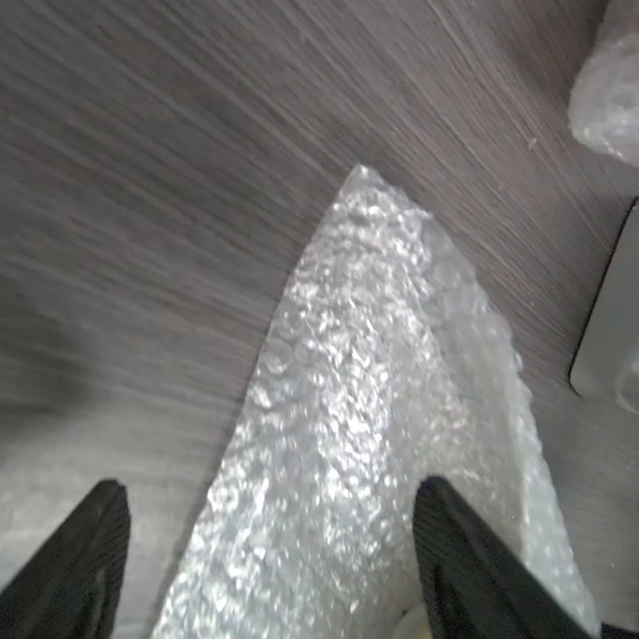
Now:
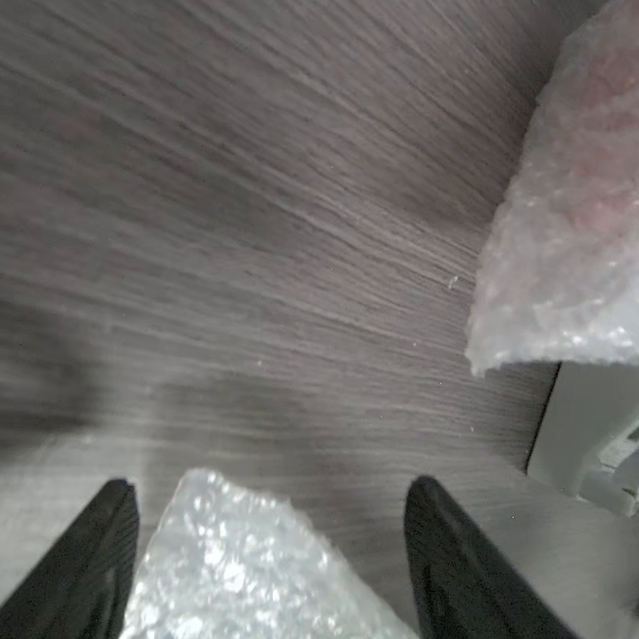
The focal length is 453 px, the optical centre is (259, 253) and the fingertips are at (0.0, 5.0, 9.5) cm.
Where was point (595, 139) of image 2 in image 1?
out of view
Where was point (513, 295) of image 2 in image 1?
[606, 91]
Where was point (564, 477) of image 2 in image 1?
[607, 377]
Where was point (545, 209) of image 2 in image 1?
[627, 51]
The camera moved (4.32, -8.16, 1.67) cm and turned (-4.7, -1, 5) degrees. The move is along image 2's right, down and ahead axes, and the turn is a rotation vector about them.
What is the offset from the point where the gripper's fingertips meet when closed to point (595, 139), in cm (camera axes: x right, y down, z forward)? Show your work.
In image 1: out of view, so can't triangulate
Depth by eye: about 13.8 cm
Right of the camera: about 10.3 cm
Down from the camera: about -3.2 cm
Offset = (right, down, depth) - fingertips = (10.3, -3.2, 13.8) - (0.0, 5.0, 9.5) = (10.3, -8.2, 4.3) cm
Between the fingers? no
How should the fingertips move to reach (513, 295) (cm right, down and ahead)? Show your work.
In image 1: (606, 91)
Lens distortion: small
With the camera's turn undone = (606, 91) rotated by (4.7, 1, -5) degrees = (614, 13)
Shift in y = 13 - 295 = -282 px
Pixels from centre = 13 - 253 = -240 px
Depth = (focal length * move down - pixels from centre * move ahead) / shift = (453 * (-8.16) - (-240) * 1.67) / (-282) = (-3696.48 - (-400.8)) / (-282) = -3295.68 / (-282) = 11.7 cm
Right of the camera = (x - centre x) * depth / focal length = (513 - 259) * 11.7 / 453 = 6.6 cm
Down from the camera = (y - centre y) * depth / focal length = (295 - 253) * 11.7 / 453 = 1.1 cm
Offset = (right, down, depth) - fingertips = (6.6, 1.1, 11.7) - (0.0, 5.0, 9.5) = (6.6, -3.9, 2.2) cm
Between the fingers? no
